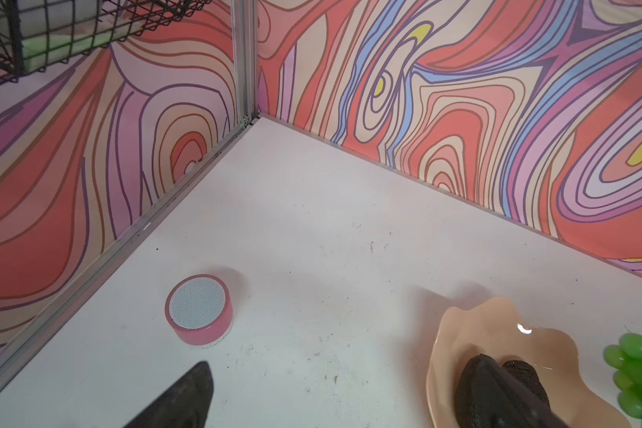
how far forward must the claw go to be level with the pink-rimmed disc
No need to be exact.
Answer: 6 in
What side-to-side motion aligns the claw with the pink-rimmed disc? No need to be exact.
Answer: Left 6 in
